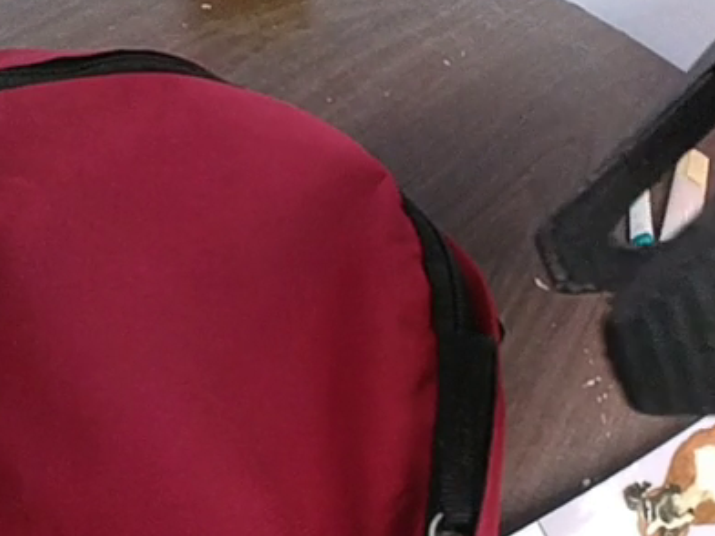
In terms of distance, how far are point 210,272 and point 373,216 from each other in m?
0.062

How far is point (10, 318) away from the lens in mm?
181

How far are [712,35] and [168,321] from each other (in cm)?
61.1

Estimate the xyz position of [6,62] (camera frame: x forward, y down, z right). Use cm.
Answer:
(26.6, -10.6, -17.7)

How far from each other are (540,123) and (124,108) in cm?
25.6

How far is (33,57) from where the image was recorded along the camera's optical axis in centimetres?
27.0

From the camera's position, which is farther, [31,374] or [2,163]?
[2,163]

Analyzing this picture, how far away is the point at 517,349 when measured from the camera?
25.6cm

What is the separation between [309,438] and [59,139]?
0.167 metres

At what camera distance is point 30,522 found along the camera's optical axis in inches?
5.45

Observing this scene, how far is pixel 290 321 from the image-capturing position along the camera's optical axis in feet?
0.634

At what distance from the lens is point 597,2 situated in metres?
0.605

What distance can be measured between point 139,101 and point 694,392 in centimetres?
24.9

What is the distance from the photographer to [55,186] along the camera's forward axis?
0.221m

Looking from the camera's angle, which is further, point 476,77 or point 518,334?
point 476,77

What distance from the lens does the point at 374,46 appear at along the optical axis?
0.402 meters

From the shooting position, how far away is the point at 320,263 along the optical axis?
209mm

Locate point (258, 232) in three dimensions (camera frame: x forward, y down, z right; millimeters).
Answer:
(216, -13, -35)

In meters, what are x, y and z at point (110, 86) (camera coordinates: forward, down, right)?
(0.259, -0.084, -0.113)

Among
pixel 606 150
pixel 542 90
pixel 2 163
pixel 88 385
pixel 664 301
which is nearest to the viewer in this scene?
pixel 664 301

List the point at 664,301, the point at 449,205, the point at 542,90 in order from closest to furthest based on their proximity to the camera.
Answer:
the point at 664,301 → the point at 449,205 → the point at 542,90

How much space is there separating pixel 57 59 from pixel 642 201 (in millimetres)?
331

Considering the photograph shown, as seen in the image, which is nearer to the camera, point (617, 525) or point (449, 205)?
point (617, 525)
